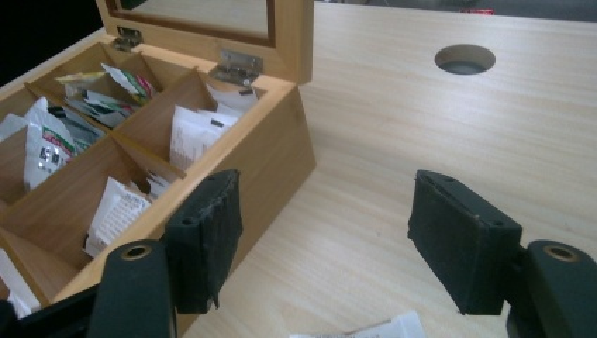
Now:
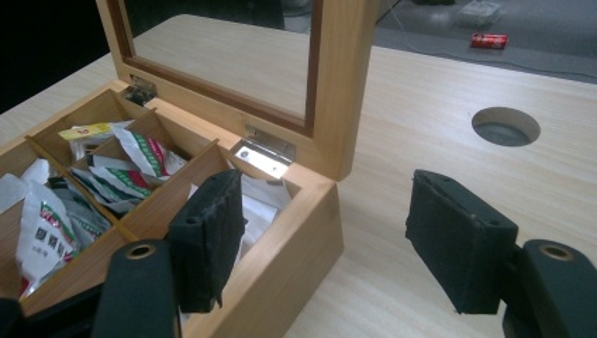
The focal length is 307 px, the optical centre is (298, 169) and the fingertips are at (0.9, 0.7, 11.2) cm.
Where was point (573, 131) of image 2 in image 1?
[524, 58]
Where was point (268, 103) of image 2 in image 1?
[238, 28]
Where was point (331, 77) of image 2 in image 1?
out of view
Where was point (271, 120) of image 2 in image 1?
[240, 40]
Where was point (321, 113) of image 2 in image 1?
[279, 22]
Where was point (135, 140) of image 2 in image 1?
[124, 75]
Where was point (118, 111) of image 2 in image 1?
[108, 61]
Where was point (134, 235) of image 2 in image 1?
[127, 141]
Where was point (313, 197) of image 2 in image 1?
[277, 96]
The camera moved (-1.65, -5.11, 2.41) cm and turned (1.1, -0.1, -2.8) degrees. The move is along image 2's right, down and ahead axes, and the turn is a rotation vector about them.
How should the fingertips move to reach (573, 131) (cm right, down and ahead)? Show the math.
Same point in image 1: (524, 58)
Lens distortion: small
Corrected for the turn = (524, 58) rotated by (-1.1, 0.1, 2.8) degrees = (528, 76)
Shift in y = 76 - 131 = -55 px
Pixels from centre = 76 - 169 = -93 px
Depth = (focal length * move down - pixels from centre * move ahead) / shift = (307 * (-5.11) - (-93) * 2.41) / (-55) = (-1568.77 - (-224.13)) / (-55) = -1344.64 / (-55) = 24.4 cm
Right of the camera ~ 22.1 cm
Down from the camera ~ -3.0 cm
Offset = (right, down, depth) - fingertips = (22.1, -3.0, 24.4) - (0.9, 0.7, 11.2) = (21.2, -3.7, 13.2) cm
Between the fingers? no
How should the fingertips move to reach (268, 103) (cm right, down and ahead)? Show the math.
Same point in image 1: (238, 28)
Lens distortion: small
Corrected for the turn = (238, 28) rotated by (-1.1, 0.1, 2.8) degrees = (246, 32)
Shift in y = 32 - 103 = -71 px
Pixels from centre = 32 - 169 = -137 px
Depth = (focal length * move down - pixels from centre * move ahead) / shift = (307 * (-5.11) - (-137) * 2.41) / (-71) = (-1568.77 - (-330.17)) / (-71) = -1238.6 / (-71) = 17.4 cm
Right of the camera = (x - centre x) * depth / focal length = (268 - 298) * 17.4 / 307 = -1.7 cm
Down from the camera = (y - centre y) * depth / focal length = (103 - 169) * 17.4 / 307 = -3.7 cm
Offset = (right, down, depth) - fingertips = (-1.7, -3.7, 17.4) - (0.9, 0.7, 11.2) = (-2.6, -4.4, 6.2) cm
Between the fingers? no
